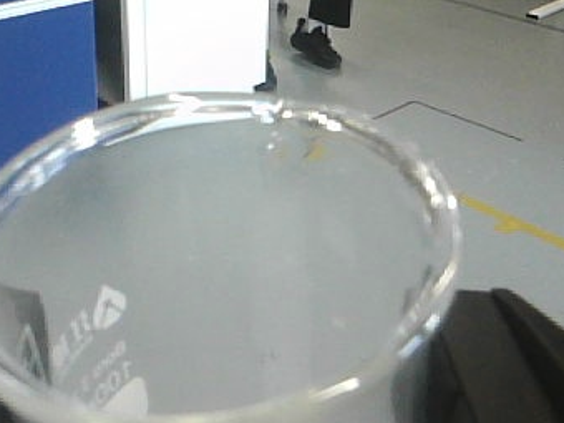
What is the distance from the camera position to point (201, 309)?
134mm

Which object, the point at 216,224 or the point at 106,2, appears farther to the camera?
the point at 106,2

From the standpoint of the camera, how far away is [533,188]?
2419mm

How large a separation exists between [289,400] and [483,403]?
0.072 feet

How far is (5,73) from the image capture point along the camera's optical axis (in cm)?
203.0

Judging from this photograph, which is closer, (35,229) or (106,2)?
(35,229)

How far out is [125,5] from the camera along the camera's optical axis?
7.256 feet

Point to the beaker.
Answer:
(194, 259)

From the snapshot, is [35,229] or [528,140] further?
[528,140]

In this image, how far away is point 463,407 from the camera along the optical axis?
9.5 cm

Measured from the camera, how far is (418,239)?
113 millimetres

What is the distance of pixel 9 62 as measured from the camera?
202.4 cm

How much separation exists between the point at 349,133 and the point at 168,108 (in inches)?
1.07

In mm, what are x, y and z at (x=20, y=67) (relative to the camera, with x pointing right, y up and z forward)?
(-672, 370, 2054)

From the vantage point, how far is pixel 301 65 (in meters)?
3.165

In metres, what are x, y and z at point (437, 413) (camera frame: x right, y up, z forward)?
(0.018, -0.024, 0.103)

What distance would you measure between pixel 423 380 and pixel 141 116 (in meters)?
0.053

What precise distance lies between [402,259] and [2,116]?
211.1 cm
